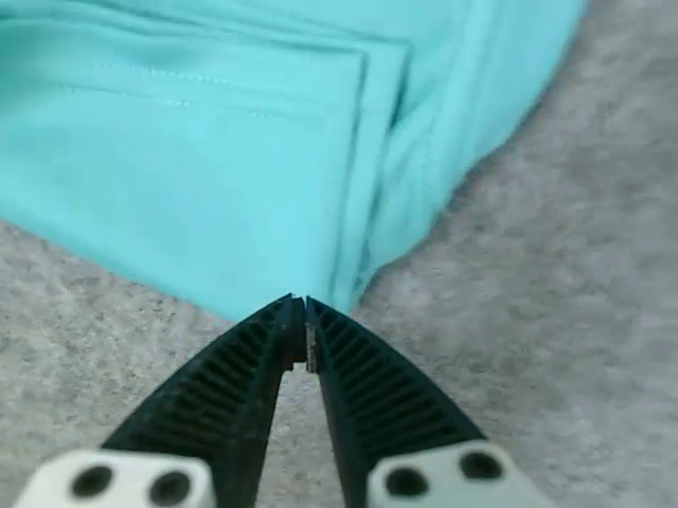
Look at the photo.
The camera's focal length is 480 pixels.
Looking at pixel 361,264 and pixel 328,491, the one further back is pixel 328,491.
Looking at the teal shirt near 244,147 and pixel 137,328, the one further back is pixel 137,328.
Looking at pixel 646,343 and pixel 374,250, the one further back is pixel 646,343.
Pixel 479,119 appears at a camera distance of 14 centimeters.
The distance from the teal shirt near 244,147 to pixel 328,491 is 15 centimeters.
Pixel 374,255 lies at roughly 15 centimeters from the camera.
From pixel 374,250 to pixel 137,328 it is 9 centimeters.
